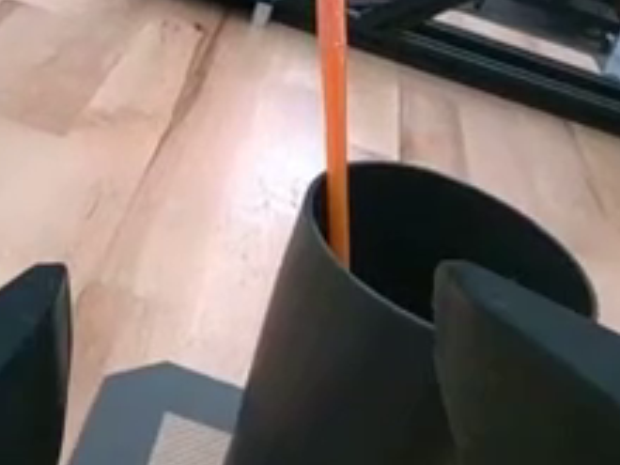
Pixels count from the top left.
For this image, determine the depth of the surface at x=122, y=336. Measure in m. About 0.376 m.
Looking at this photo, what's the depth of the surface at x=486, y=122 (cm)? About 70.6 cm.
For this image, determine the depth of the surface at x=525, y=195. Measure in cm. About 61.9 cm.
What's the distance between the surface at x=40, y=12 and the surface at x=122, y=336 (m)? About 0.321 m.
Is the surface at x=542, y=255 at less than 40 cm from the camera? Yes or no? Yes.
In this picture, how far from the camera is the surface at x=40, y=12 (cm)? About 60.7 cm.
